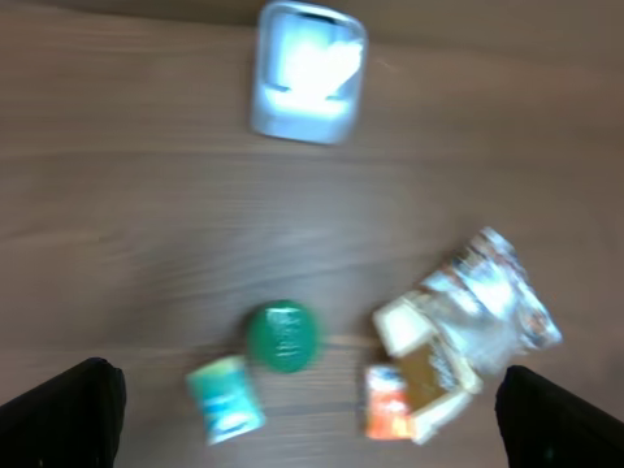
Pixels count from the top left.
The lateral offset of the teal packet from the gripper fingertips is 9 centimetres left.
